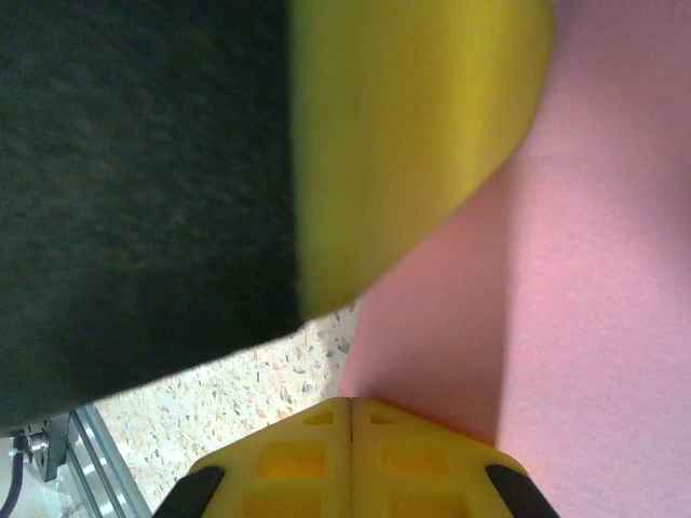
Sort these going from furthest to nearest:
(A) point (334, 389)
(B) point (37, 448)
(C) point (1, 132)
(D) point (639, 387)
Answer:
(B) point (37, 448)
(A) point (334, 389)
(D) point (639, 387)
(C) point (1, 132)

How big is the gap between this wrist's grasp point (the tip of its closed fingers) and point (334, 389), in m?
0.010

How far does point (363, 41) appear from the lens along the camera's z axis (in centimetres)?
2.8

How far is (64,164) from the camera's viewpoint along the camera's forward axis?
27mm

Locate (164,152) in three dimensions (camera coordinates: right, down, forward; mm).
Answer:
(-12, -7, 28)

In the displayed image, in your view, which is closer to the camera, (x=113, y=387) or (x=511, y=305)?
(x=113, y=387)

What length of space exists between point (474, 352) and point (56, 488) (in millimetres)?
314

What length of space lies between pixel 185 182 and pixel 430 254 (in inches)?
2.25

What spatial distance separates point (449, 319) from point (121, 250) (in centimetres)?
6.1

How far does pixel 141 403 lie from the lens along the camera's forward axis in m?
0.178

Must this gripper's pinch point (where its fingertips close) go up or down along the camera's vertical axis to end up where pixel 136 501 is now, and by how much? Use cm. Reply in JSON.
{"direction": "down", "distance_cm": 7.5}

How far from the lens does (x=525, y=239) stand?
0.226ft

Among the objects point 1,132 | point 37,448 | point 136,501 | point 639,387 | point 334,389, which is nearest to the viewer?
point 1,132

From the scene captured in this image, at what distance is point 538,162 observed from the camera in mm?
66

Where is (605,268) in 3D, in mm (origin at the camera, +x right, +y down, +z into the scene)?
(38, 1, 62)

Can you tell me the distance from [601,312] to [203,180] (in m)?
0.060

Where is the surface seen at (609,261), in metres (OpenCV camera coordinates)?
(0.038, 0.000, 0.061)

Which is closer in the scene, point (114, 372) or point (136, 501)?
point (114, 372)

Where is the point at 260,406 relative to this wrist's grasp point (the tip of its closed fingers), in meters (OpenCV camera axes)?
(-0.026, 0.007, 0.028)

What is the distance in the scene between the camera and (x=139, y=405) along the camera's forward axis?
0.179 meters

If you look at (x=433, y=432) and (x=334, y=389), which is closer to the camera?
(x=433, y=432)

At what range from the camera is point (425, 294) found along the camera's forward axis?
3.22 inches

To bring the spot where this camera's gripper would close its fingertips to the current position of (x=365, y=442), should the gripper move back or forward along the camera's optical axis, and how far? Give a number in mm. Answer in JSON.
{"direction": "back", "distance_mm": 23}

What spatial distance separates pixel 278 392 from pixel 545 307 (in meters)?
0.075

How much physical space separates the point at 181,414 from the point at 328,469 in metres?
0.111

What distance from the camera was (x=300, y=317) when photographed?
3.7 cm

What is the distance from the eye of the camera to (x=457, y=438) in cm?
7.1
